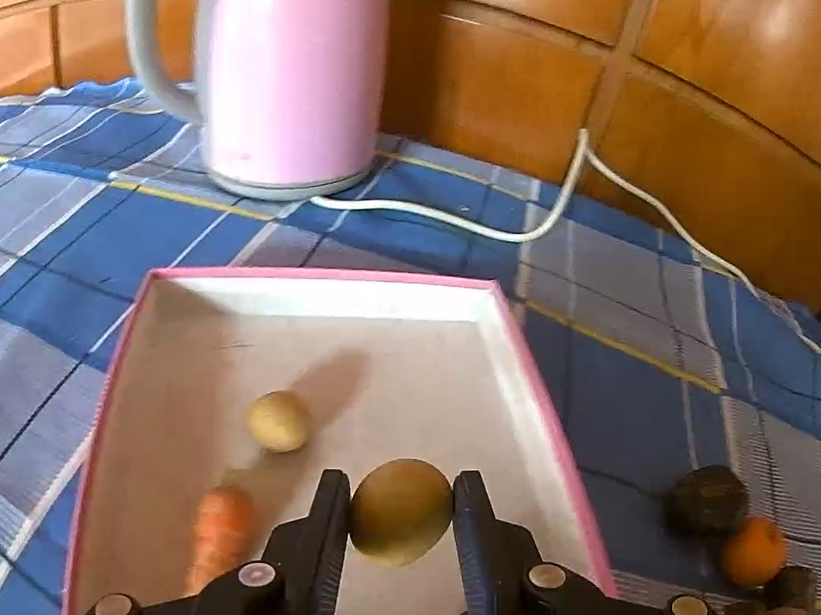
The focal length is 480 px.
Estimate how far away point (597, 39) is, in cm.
34.7
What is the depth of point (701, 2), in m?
0.279
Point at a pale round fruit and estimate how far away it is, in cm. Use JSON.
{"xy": [403, 502], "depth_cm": 10.7}
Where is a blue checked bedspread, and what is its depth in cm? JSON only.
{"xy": [3, 309], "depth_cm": 22.6}
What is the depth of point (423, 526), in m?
0.107
